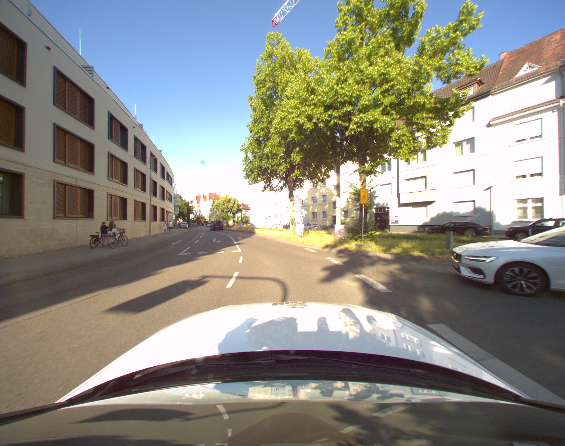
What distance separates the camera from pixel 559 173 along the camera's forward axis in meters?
16.7

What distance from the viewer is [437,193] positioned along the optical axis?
23539mm

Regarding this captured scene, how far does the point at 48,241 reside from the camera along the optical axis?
427 inches

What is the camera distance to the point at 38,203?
10.4m

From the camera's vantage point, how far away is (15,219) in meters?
9.37

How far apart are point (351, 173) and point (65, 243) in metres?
17.6

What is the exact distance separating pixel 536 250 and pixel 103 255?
14739mm

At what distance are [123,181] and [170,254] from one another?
1235cm

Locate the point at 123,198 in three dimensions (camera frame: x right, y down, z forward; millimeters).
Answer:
(-14106, -1962, 18332)

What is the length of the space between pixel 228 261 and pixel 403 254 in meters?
6.76

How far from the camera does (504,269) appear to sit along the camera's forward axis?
4259mm

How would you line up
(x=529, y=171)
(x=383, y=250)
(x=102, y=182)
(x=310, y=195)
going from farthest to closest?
(x=310, y=195), (x=529, y=171), (x=102, y=182), (x=383, y=250)

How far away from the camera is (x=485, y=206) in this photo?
798 inches

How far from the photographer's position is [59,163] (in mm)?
11515

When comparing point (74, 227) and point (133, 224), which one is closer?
point (74, 227)

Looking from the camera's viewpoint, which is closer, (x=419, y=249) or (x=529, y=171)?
(x=419, y=249)

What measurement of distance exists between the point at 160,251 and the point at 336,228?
39.2ft

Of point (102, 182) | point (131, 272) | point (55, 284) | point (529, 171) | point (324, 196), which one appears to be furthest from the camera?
point (324, 196)

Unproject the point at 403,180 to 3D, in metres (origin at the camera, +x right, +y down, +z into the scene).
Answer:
(14.33, -4.94, 25.85)

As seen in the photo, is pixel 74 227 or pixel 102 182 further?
pixel 102 182

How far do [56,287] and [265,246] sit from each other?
8.92 meters

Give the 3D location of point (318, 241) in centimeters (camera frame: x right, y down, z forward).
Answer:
(198, 118, 1290)

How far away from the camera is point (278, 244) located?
14.0 meters
